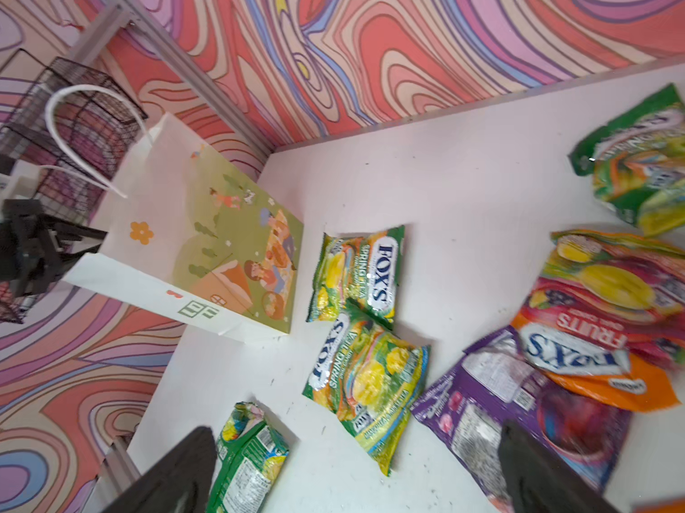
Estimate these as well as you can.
Q1. Suppose each object is pasted where the other one was. Is the green packet located at column 358, row 265 now to the left or right of the purple packet located at column 491, row 389?
A1. Right.

Q2. If we want the purple packet located at column 491, row 389 and the green packet located at column 358, row 265 less likely to touch, which way should the purple packet located at column 491, row 389 be nudged sideways in the picture, left or right?
A2. Right.

Q3. If a waterline drawn on the image rose steadily from its bottom edge, which of the purple packet located at column 491, row 389 or the green packet located at column 358, row 265 would it reach first?
A3. The purple packet.

Q4. If a lamp at the camera lit two equally pale objects, which would get more light, the purple packet located at column 491, row 389 or the green packet located at column 358, row 265?
A4. The purple packet.

